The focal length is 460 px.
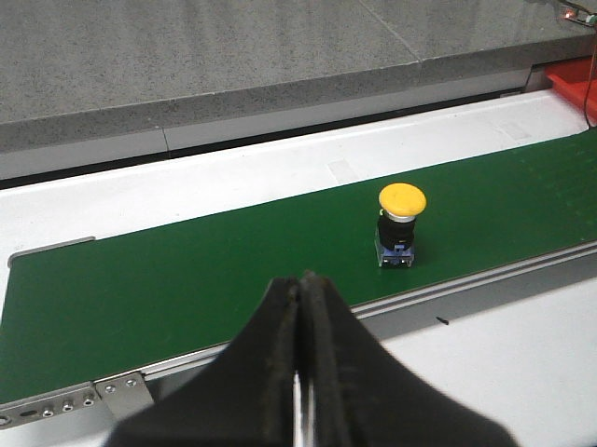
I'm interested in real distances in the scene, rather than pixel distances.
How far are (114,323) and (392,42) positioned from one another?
0.547 metres

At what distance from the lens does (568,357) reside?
42.5 centimetres

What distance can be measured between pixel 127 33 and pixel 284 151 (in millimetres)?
327

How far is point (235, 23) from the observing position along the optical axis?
751mm

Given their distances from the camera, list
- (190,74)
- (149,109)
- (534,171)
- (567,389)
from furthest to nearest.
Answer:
(190,74)
(149,109)
(534,171)
(567,389)

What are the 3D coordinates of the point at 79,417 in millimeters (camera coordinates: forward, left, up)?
(393, 187, -184)

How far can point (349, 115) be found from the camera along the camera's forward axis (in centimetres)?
69.1

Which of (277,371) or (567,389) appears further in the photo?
(567,389)

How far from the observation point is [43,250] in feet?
1.437

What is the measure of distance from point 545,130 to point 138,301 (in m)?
0.610

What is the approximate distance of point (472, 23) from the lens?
0.737 meters

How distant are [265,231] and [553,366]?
0.960 ft

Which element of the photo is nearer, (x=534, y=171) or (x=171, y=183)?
(x=534, y=171)

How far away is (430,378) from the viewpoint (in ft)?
1.358

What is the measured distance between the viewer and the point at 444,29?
72.3cm

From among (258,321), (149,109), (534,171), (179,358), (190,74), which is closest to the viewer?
(258,321)

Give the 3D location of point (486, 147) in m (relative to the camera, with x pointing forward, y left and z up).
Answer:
(0.657, -0.268, 0.079)

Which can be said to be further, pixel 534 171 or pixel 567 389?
pixel 534 171

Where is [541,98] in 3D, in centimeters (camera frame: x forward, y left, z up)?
(75.0, -39.4, 17.0)

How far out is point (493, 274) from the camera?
0.419 m

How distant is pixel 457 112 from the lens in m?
0.723

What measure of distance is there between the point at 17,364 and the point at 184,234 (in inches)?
6.72

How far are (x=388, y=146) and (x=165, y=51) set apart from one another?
0.357 m
